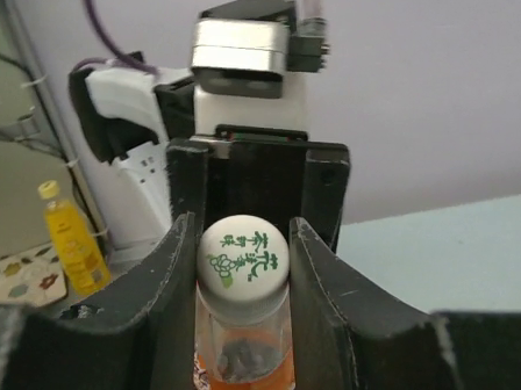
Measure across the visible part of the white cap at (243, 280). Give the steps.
Physical size ≈ 2.9 cm
Endpoints: (243, 215), (243, 324)
Apparent size = 324 − 215 = 109 px
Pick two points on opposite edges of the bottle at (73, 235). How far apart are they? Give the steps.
Physical size ≈ 6.2 cm
Endpoints: (53, 244), (87, 229)
Apparent size = √((87 − 53)² + (244 − 229)²) = 37 px
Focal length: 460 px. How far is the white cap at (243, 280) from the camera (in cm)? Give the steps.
Distance from the camera = focal length × physical size ÷ apparent size = 460 × 2.9 ÷ 109 = 12.2 cm
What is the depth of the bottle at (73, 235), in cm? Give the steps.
Distance from the camera = focal length × physical size ÷ apparent size = 460 × 6.2 ÷ 37 = 77.1 cm
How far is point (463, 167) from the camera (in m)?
0.898
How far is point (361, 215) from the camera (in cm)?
94.3
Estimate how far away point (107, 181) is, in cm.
87.6
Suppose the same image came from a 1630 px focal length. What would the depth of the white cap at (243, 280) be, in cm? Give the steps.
Distance from the camera = focal length × physical size ÷ apparent size = 1630 × 2.9 ÷ 109 = 43.4 cm
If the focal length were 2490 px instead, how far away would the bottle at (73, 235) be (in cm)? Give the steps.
Distance from the camera = focal length × physical size ÷ apparent size = 2490 × 6.2 ÷ 37 = 417.2 cm
